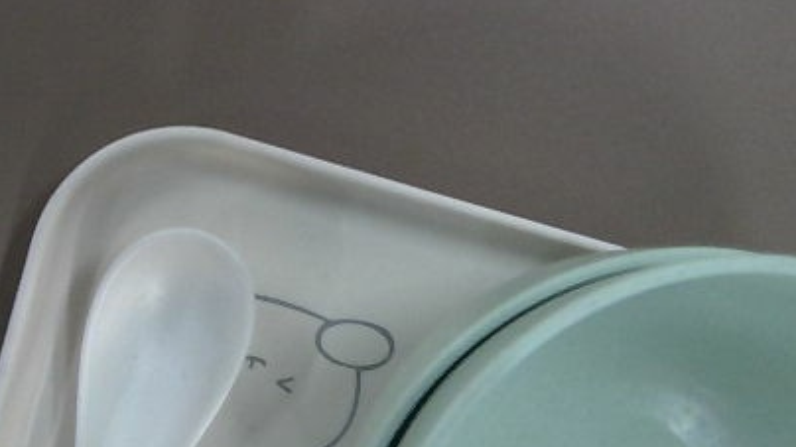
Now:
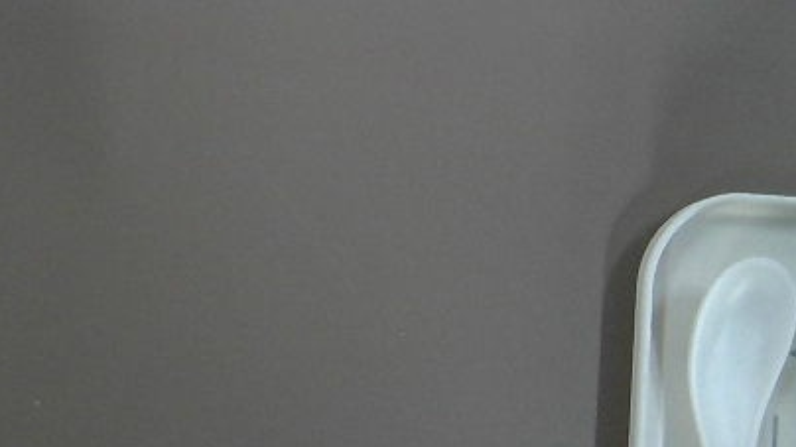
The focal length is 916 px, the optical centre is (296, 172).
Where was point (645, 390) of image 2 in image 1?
[22, 386]
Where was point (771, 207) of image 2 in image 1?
[285, 166]
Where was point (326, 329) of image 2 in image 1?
out of view
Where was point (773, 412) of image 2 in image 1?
out of view
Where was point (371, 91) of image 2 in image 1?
out of view
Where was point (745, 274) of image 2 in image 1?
[178, 251]
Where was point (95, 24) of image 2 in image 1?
out of view
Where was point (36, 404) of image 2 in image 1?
out of view
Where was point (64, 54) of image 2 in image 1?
out of view
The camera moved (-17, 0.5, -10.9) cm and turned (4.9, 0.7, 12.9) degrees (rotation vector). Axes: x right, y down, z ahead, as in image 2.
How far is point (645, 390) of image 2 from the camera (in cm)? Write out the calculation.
In image 1: (22, 386)
Lens distortion: small
Corrected for the turn = (22, 386) rotated by (-4.9, -0.7, -12.9) degrees = (68, 530)
Shift in x = 68 - 645 = -577 px
Pixels from centre = 68 - 296 = -228 px
Depth = (focal length · move right - pixels from centre · move ahead) / shift = (916 · (-17) - (-228) · (-10.9)) / (-577) = (-15572 - 2485.2) / (-577) = -18057.2 / (-577) = 31.3 cm
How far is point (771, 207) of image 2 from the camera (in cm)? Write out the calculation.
In image 1: (285, 166)
Lens distortion: small
Corrected for the turn = (285, 166) rotated by (-4.9, -0.7, -12.9) degrees = (282, 248)
Shift in x = 282 - 771 = -489 px
Pixels from centre = 282 - 296 = -14 px
Depth = (focal length · move right - pixels from centre · move ahead) / shift = (916 · (-17) - (-14) · (-10.9)) / (-489) = (-15572 - 152.6) / (-489) = -15724.6 / (-489) = 32.2 cm
